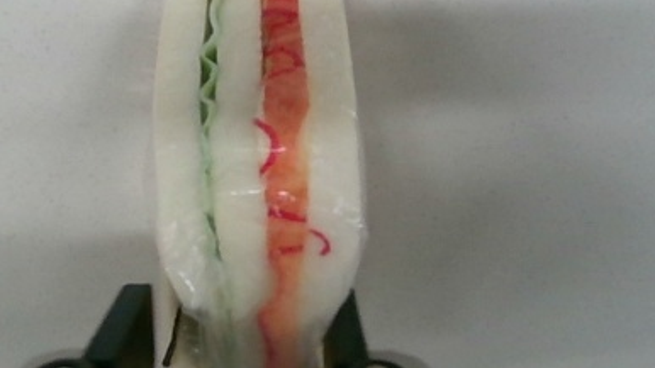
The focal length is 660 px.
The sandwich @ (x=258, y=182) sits 0.045 m from the gripper's fingertips.
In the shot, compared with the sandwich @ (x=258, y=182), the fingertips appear lower.
